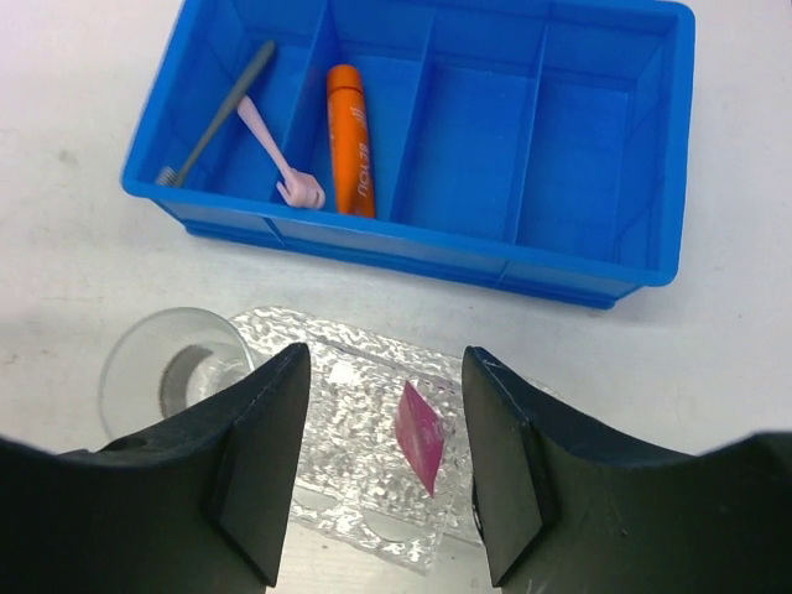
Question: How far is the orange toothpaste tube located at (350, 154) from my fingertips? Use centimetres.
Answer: 24.6 centimetres

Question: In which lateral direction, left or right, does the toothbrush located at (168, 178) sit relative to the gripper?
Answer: left

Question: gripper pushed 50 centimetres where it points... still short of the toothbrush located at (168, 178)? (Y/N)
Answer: N

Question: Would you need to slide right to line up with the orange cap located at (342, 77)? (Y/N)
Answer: N

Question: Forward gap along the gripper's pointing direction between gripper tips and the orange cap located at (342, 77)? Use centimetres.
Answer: 29.1 centimetres

